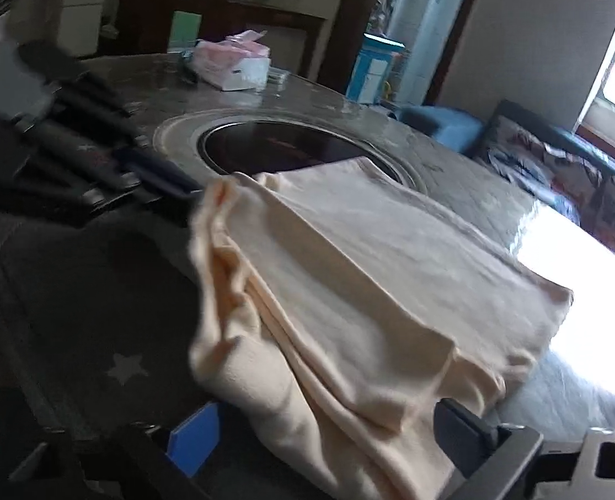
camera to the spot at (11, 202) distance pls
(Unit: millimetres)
About 149 millimetres
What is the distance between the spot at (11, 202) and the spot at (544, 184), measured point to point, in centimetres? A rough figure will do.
About 193 centimetres
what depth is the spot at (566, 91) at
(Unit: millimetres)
About 1704 millimetres
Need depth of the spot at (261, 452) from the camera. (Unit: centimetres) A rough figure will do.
About 16 centimetres
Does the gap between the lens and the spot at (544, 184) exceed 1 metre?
Yes
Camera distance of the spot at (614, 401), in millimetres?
About 246 millimetres
